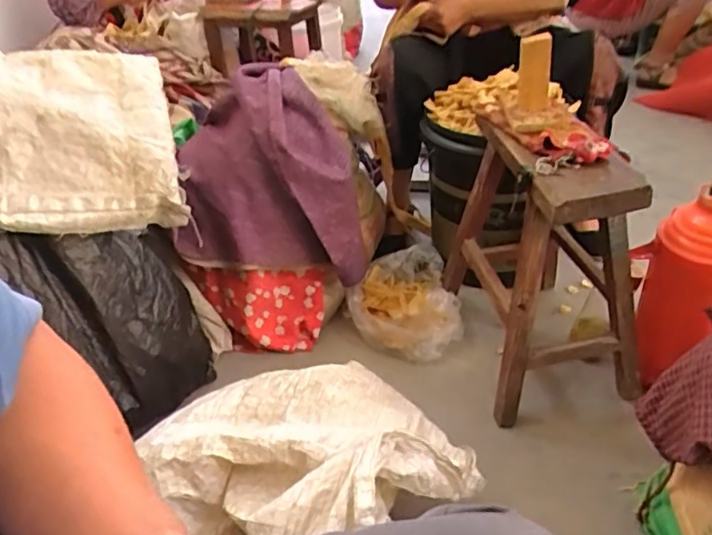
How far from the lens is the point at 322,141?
3.749 ft

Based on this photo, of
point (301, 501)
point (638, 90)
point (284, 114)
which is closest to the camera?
point (301, 501)

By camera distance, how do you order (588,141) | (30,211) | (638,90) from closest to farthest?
1. (30,211)
2. (588,141)
3. (638,90)

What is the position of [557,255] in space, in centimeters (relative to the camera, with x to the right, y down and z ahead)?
(43.9, -2.7, 132.3)

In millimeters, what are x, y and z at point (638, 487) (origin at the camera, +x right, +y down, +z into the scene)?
(433, 336, 929)

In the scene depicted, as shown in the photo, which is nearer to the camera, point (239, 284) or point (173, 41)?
point (239, 284)

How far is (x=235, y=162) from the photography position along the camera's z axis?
1.138 m

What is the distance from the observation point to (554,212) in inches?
33.19

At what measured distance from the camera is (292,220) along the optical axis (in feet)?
3.862

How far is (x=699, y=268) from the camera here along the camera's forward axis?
95.8cm

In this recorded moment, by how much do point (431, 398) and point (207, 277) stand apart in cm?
52.5

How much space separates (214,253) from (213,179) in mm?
145

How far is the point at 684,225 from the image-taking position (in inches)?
38.31

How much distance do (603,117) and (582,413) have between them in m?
0.708

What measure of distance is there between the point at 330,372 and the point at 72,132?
0.489 m

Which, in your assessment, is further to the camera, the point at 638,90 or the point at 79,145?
the point at 638,90

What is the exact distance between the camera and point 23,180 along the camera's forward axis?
81.2 centimetres

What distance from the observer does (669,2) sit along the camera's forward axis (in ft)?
7.584

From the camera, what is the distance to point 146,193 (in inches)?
34.07

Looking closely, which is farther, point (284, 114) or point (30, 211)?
point (284, 114)

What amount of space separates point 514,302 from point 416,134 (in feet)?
1.850

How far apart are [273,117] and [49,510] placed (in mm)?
974

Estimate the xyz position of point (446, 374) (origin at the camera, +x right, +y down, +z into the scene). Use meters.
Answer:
(0.176, 0.207, 1.175)
